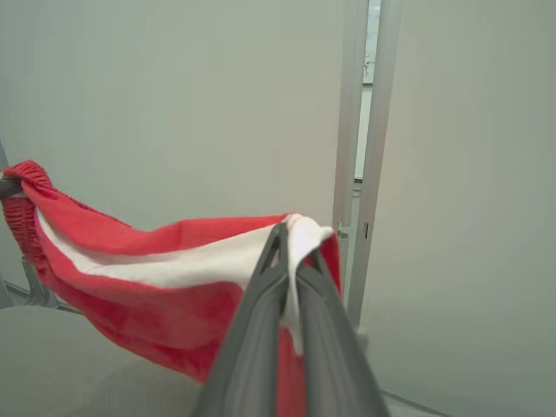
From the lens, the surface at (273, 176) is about 600 millimeters away.
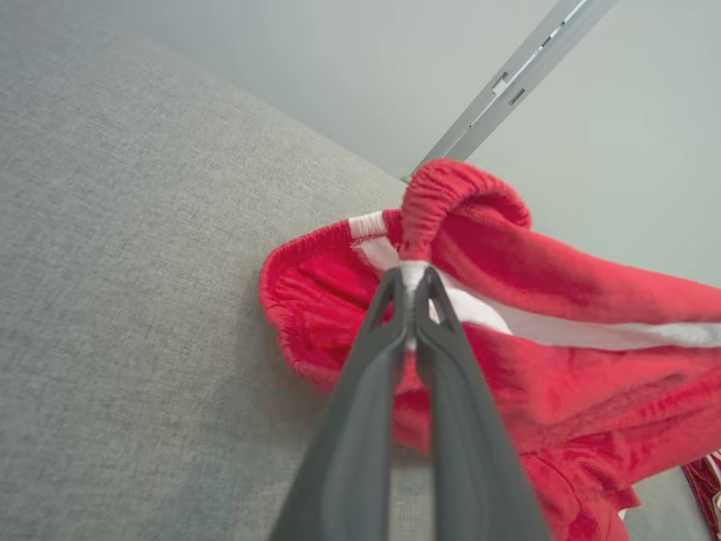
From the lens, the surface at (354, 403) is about 66 millimeters away.
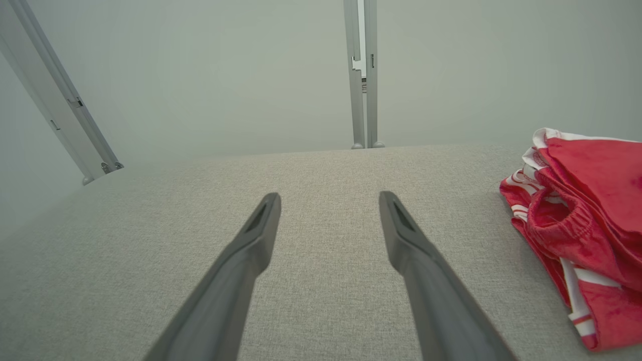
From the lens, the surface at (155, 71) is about 787 millimeters away.
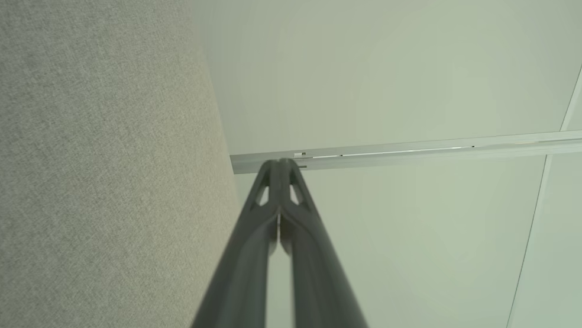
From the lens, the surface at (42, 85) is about 157 millimeters away.
